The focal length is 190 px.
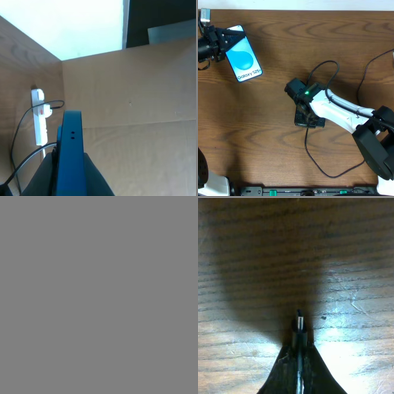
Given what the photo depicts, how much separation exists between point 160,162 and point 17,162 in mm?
716

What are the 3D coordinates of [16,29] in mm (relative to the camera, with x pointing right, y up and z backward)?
(-280, 235, -613)

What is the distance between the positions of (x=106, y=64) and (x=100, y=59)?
0.045 meters

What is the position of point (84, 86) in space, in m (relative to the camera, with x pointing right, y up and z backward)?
(-0.077, 0.067, -1.086)

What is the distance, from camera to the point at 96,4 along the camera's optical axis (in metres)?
0.564

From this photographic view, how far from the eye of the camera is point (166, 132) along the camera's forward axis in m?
0.994

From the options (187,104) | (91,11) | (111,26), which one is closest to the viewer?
(91,11)

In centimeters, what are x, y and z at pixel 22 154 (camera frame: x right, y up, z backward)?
(-23.5, -17.7, -56.5)

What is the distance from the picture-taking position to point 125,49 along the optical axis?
1.054m

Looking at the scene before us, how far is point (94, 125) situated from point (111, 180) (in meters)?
0.295

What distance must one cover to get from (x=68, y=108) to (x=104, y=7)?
0.638m

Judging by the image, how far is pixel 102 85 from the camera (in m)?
1.069

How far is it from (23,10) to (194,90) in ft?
2.755

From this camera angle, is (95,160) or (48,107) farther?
(95,160)

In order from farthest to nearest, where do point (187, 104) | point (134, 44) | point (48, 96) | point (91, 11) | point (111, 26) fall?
point (134, 44), point (187, 104), point (48, 96), point (111, 26), point (91, 11)

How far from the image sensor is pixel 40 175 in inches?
2.67

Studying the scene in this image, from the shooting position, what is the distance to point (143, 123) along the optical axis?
101.7 cm

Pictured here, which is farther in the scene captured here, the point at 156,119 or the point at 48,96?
the point at 156,119

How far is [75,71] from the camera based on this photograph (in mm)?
1101

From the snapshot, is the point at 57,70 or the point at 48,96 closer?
the point at 48,96

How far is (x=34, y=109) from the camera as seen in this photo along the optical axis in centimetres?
66.7

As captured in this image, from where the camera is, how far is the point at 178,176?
0.972 m

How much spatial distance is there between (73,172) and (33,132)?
0.639m
